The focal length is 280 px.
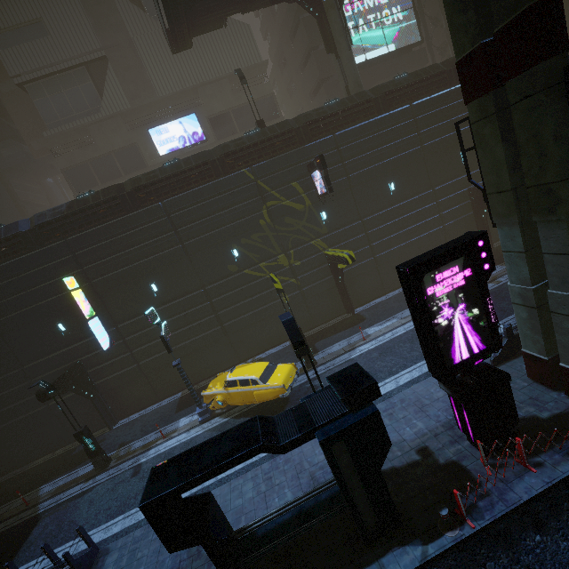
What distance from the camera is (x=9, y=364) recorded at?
1755cm

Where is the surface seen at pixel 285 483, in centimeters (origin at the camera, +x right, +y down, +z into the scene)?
(5, 682, 976)

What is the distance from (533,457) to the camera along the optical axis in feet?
24.8

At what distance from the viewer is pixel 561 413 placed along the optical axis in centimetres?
833

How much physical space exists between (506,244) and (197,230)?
15740 millimetres

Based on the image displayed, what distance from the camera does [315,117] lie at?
19156 millimetres

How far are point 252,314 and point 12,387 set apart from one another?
50.9 ft

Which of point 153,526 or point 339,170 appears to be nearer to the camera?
point 153,526

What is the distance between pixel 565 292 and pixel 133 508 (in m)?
16.5

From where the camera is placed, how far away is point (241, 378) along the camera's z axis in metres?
13.6

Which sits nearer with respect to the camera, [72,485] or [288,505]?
[288,505]

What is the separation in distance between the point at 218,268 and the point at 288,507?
14011 mm

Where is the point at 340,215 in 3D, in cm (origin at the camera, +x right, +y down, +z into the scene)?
(398, -486, 2008)

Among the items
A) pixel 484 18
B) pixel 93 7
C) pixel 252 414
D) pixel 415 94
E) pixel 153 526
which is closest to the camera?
pixel 153 526

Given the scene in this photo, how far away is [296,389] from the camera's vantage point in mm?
14602

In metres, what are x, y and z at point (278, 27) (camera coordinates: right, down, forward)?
(-0.71, -31.83, 35.19)

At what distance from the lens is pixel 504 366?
10.8 meters

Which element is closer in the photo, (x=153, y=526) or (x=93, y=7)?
(x=153, y=526)

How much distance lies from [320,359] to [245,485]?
763 centimetres

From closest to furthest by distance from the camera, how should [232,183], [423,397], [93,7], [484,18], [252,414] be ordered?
[484,18] → [423,397] → [252,414] → [232,183] → [93,7]

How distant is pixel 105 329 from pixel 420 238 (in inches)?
887

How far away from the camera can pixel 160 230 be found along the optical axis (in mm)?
17812

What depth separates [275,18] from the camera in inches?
1382
